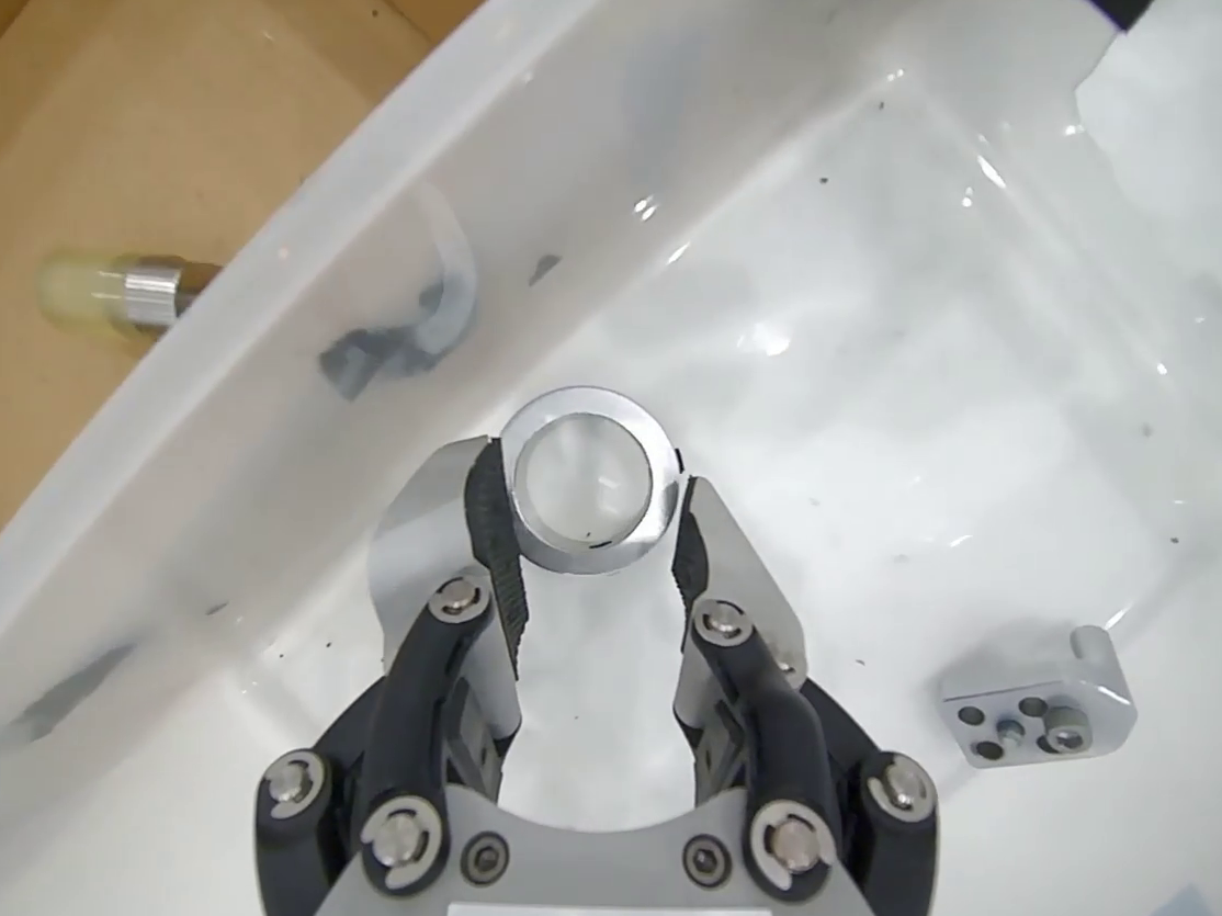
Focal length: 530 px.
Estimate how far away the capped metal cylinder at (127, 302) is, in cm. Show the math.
True size ≈ 2.4 cm
Edges: (127, 333), (129, 255)
Size in the image = √((129 - 127)² + (333 - 255)²) = 78 px
Distance from the camera = focal length × true size / size in the image = 530 × 2.4 / 78 = 16.3 cm
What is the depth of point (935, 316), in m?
0.141
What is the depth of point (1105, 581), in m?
0.145
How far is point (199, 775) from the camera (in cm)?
16.0
